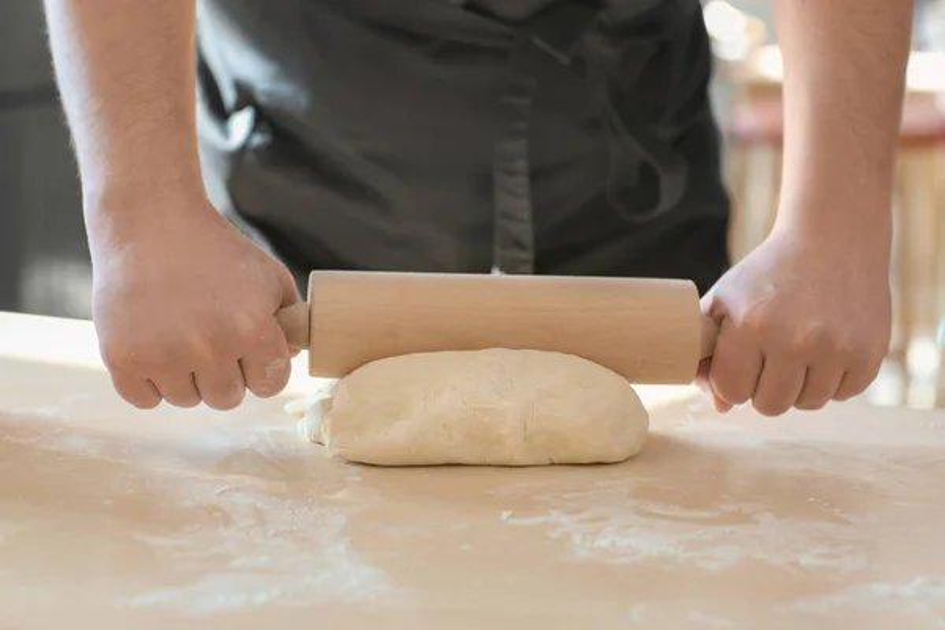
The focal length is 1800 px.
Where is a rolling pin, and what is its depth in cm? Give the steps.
Location: (503, 318)
Edges: (276, 315), (717, 328)
Apparent span = √((717 - 276)² + (328 - 315)²) = 441 px
Real span ≈ 23.9 cm
Distance = focal length · real span / apparent span = 1800 · 23.9 / 441 = 97.6 cm
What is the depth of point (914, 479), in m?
0.950
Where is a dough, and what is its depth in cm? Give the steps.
Location: (479, 410)
Edges: (290, 410), (643, 410)
Apparent span = 643 - 290 = 353 px
Real span ≈ 18.6 cm
Distance = focal length · real span / apparent span = 1800 · 18.6 / 353 = 94.8 cm
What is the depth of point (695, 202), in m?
1.245
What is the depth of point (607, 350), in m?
0.983
